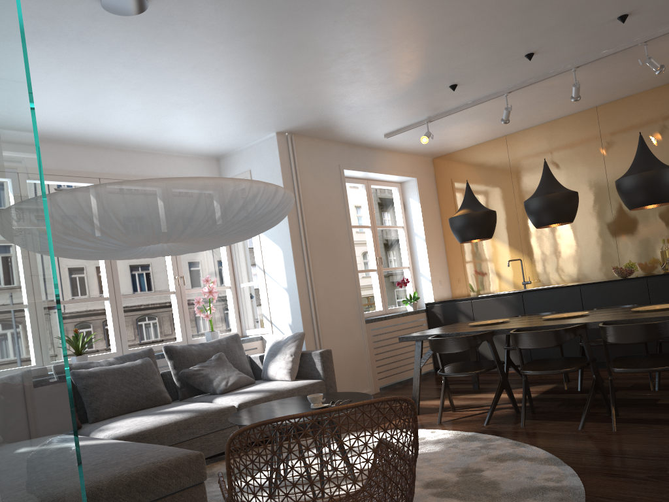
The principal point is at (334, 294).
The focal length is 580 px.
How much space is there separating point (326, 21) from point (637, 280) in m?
3.92

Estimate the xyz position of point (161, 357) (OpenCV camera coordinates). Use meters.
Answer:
(-1.55, 0.56, 5.20)

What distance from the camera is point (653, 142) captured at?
237 inches

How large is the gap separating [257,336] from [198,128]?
7.04ft

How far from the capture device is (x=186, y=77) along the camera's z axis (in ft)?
13.6

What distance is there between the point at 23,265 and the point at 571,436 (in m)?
3.38

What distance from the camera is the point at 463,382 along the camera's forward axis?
20.6ft

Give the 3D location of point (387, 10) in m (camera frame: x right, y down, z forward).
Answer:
(0.33, -1.75, 3.56)

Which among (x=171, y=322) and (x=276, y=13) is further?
(x=171, y=322)

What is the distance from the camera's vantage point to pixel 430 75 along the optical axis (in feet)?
15.6

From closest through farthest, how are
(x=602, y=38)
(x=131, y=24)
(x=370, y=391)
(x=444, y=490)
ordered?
(x=444, y=490) < (x=131, y=24) < (x=602, y=38) < (x=370, y=391)

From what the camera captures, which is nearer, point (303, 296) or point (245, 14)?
point (245, 14)

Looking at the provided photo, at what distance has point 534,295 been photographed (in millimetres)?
6284

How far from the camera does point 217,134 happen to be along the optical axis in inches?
216

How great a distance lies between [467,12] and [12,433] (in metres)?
3.59

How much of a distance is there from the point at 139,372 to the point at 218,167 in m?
2.71

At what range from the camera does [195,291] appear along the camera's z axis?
233 inches

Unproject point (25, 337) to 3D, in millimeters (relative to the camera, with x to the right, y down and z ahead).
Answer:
(-690, 96, 1291)

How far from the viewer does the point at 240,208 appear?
2.63 meters

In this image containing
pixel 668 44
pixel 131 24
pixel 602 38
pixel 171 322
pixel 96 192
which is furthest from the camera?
pixel 171 322

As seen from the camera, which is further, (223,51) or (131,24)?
(223,51)

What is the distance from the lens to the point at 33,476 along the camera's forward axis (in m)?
1.33

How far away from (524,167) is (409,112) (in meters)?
2.04
